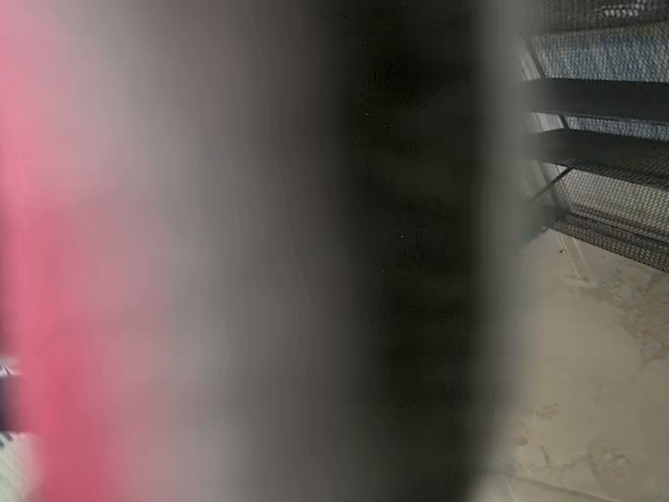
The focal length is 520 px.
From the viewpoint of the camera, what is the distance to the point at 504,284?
0.197ft

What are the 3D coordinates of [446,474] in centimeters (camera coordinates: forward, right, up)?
(6.2, 1.2, -2.3)

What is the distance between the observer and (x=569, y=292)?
73.7 cm

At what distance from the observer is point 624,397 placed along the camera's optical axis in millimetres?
591

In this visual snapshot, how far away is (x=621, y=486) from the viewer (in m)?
0.524

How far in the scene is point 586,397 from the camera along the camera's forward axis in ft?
1.993

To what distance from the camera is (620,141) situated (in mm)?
664

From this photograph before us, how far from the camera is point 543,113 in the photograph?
0.756 m

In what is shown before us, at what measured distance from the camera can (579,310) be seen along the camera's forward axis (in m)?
0.707

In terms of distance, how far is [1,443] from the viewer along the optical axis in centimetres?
70.2
